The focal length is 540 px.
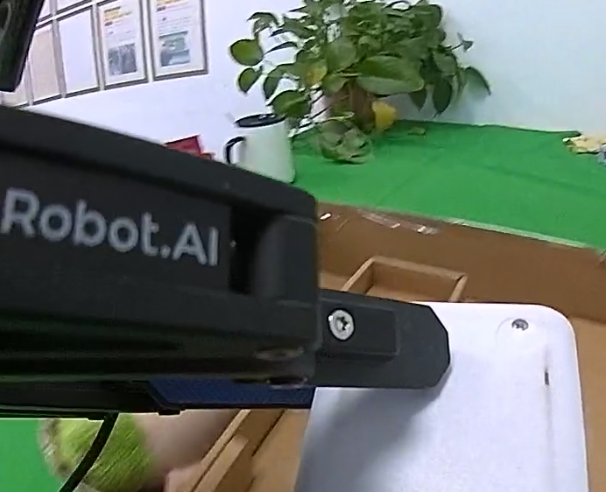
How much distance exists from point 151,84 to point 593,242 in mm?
1334

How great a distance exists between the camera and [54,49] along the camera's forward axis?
5.512 feet

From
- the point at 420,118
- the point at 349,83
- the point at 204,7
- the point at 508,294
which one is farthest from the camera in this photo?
the point at 204,7

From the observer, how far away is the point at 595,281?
0.39 metres

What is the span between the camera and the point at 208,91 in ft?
4.69

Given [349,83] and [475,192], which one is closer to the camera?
[475,192]

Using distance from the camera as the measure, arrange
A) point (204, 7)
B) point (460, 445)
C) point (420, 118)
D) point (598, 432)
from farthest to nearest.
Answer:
point (204, 7), point (420, 118), point (598, 432), point (460, 445)

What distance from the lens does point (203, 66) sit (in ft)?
4.62

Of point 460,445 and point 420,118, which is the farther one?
point 420,118

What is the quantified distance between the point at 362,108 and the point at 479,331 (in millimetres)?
900

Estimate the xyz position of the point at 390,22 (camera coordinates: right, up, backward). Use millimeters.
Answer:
(144, 444, -987)

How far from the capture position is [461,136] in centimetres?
102.0

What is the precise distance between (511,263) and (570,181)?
1.366 ft

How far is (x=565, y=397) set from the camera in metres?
0.10

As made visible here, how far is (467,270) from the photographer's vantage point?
1.444 ft

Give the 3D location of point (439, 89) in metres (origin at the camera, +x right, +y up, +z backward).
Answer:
(0.259, 0.327, -1.048)

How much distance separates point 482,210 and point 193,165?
0.64m

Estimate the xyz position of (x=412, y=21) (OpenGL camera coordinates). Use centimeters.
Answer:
(18.7, 45.3, -99.1)

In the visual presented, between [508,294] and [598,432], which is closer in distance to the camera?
[598,432]

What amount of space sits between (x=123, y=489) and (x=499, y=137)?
3.159 ft

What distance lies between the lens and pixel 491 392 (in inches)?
4.30

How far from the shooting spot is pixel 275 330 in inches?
2.54

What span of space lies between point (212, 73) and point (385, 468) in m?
1.42
